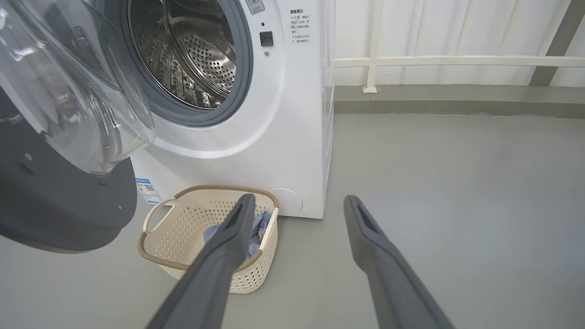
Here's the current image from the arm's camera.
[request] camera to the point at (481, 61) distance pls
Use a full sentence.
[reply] The point at (481, 61) lies at roughly 0.948 m from the camera.
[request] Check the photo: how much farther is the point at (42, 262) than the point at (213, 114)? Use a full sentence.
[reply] The depth gap between the point at (213, 114) and the farther point at (42, 262) is 0.094 m.
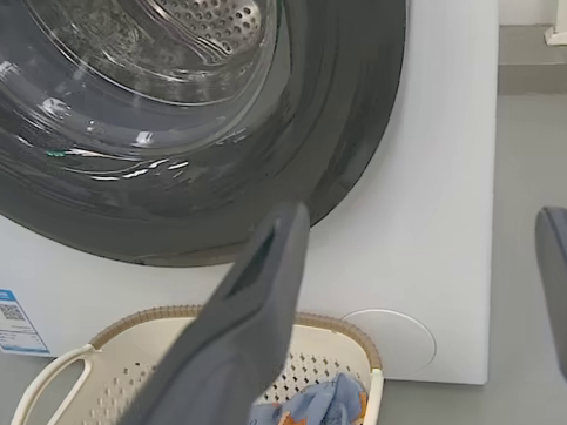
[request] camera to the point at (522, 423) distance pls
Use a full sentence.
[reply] The point at (522, 423) lies at roughly 0.568 m from the camera.
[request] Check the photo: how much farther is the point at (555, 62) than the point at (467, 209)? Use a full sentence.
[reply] The depth gap between the point at (467, 209) and the farther point at (555, 62) is 0.556 m.
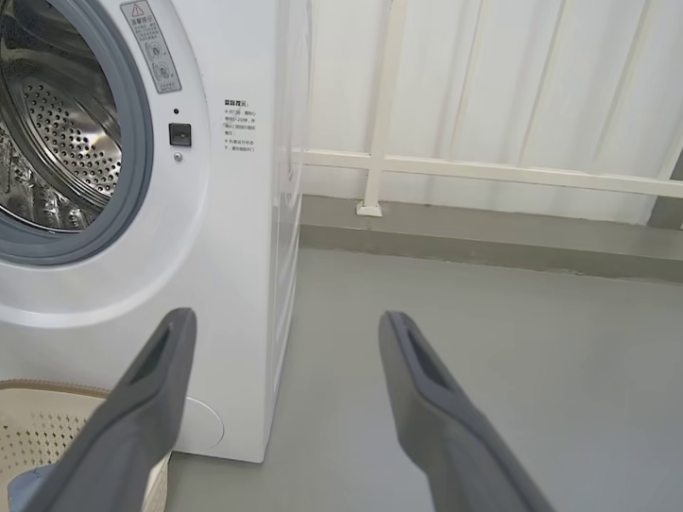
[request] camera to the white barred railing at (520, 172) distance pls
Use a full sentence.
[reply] The white barred railing at (520, 172) lies at roughly 1.229 m from the camera.
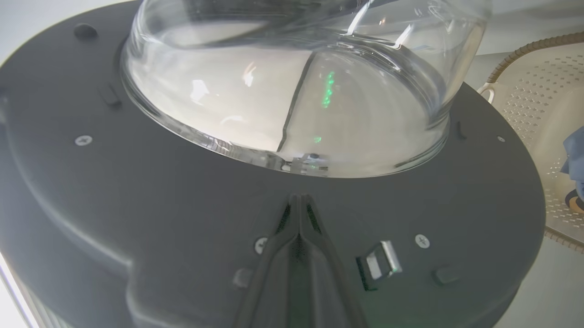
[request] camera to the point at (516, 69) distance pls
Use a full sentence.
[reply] The point at (516, 69) lies at roughly 0.316 m from the camera.
